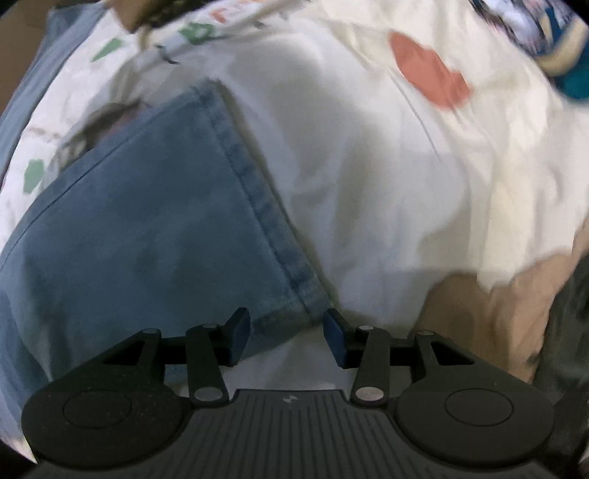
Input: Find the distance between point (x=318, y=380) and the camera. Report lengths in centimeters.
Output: 16.1 cm
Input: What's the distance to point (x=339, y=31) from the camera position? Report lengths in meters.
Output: 0.184 m
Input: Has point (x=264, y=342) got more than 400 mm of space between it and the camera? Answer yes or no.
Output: No
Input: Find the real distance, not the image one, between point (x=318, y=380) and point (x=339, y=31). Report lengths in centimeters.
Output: 28.1 cm
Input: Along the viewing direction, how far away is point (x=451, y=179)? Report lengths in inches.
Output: 6.0 in
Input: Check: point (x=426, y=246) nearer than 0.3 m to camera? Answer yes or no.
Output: Yes
